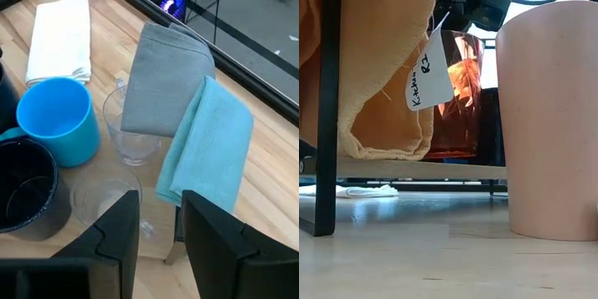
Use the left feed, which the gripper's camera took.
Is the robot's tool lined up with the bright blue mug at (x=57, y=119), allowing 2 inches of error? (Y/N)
N
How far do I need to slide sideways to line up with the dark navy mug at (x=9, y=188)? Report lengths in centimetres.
My estimate is 17.7 centimetres left.
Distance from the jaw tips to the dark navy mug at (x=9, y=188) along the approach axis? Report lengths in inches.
8.7 inches ahead.
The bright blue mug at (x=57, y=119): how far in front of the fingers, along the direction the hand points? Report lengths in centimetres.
27.2 centimetres from the fingertips.
